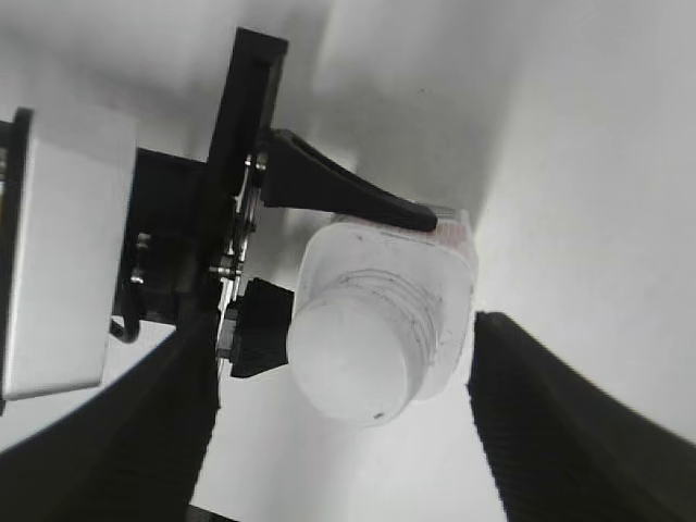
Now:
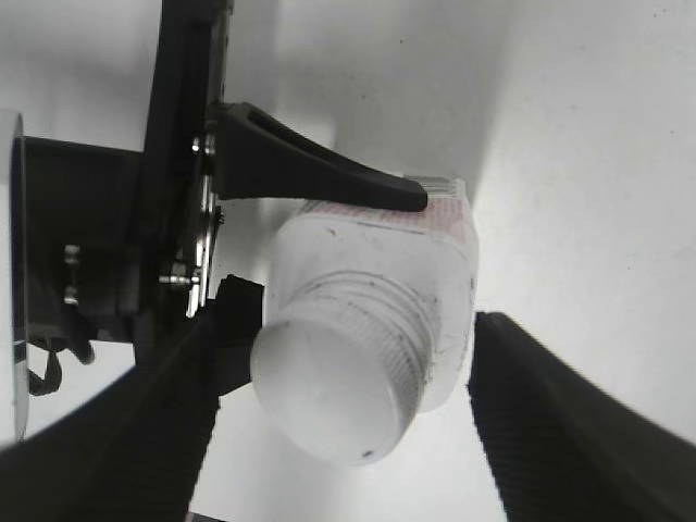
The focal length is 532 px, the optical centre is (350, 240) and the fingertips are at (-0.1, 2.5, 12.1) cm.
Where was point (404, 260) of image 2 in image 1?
[416, 265]
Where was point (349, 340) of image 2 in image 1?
[374, 318]
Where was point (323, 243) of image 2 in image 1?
[352, 246]
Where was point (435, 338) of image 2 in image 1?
[438, 331]
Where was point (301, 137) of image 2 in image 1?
[333, 162]
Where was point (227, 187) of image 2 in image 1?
[272, 197]
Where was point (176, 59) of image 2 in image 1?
[241, 89]
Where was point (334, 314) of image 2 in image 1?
[362, 298]
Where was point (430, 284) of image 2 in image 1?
[437, 286]
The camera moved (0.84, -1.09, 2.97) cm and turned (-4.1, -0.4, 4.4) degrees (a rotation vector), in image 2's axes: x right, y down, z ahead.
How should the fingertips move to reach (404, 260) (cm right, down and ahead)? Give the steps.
In image 1: (416, 265)
Lens distortion: small
Corrected for the turn = (416, 265) rotated by (4.1, 0.4, -4.4) degrees = (420, 222)
Parallax in y = 222 - 260 = -38 px
Pixels from centre = 222 - 240 = -18 px
Depth = (focal length × move down - pixels from centre × move ahead) / parallax = (532 × (-1.09) - (-18) × 2.97) / (-38) = (-579.88 - (-53.46)) / (-38) = -526.42 / (-38) = 13.9 cm
Right of the camera = (x - centre x) × depth / focal length = (404 - 350) × 13.9 / 532 = 1.4 cm
Down from the camera = (y - centre y) × depth / focal length = (260 - 240) × 13.9 / 532 = 0.5 cm
Offset = (right, down, depth) - fingertips = (1.4, 0.5, 13.9) - (-0.1, 2.5, 12.1) = (1.5, -2.0, 1.8) cm
Between the fingers? no
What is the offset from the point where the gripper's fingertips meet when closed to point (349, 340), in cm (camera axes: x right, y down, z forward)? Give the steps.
In image 1: (374, 318)
Lens distortion: small
Corrected for the turn = (374, 318) rotated by (4.1, 0.4, -4.4) degrees = (382, 277)
Parallax in y = 277 - 340 = -63 px
Pixels from centre = 277 - 240 = 37 px
Depth = (focal length × move down - pixels from centre × move ahead) / parallax = (532 × (-1.09) - 37 × 2.97) / (-63) = (-579.88 - 109.89) / (-63) = -689.77 / (-63) = 10.9 cm
Right of the camera = (x - centre x) × depth / focal length = (349 - 350) × 10.9 / 532 = 0.0 cm
Down from the camera = (y - centre y) × depth / focal length = (340 - 240) × 10.9 / 532 = 2.0 cm
Offset = (right, down, depth) - fingertips = (0.0, 2.0, 10.9) - (-0.1, 2.5, 12.1) = (0.1, -0.5, -1.2) cm
Between the fingers? yes
